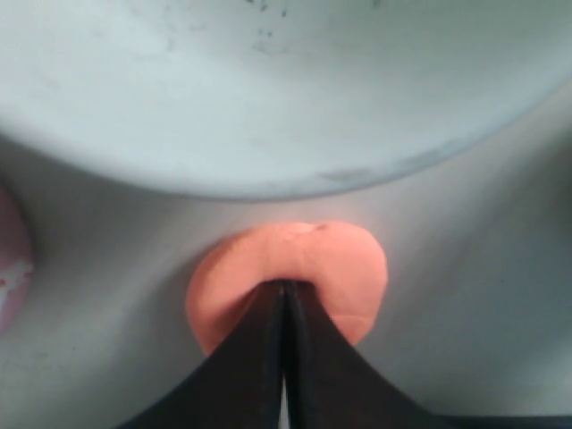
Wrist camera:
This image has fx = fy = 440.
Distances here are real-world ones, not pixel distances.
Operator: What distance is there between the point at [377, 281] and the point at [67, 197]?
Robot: Straight line: 7.8 cm.
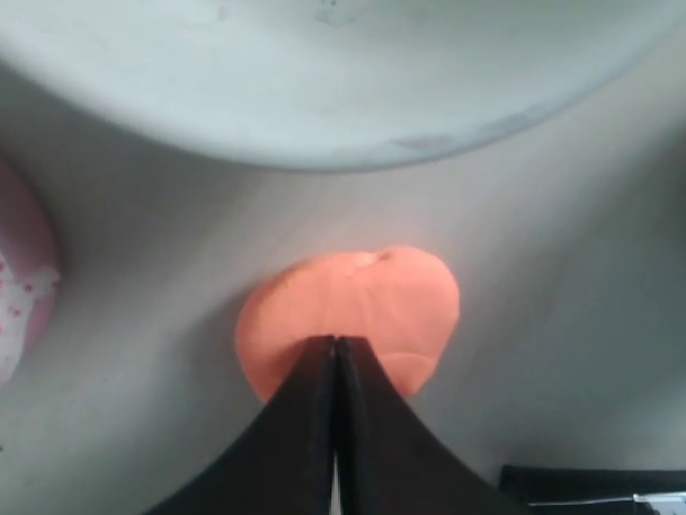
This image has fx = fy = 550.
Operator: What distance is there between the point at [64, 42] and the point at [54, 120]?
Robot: Straight line: 5.9 cm.
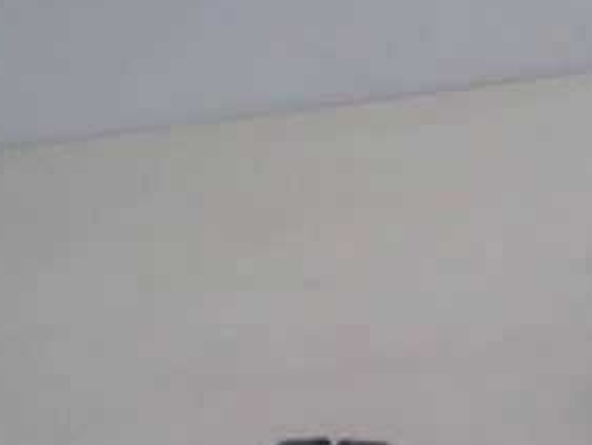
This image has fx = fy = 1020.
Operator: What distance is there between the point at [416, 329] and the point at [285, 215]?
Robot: Straight line: 13.6 cm.
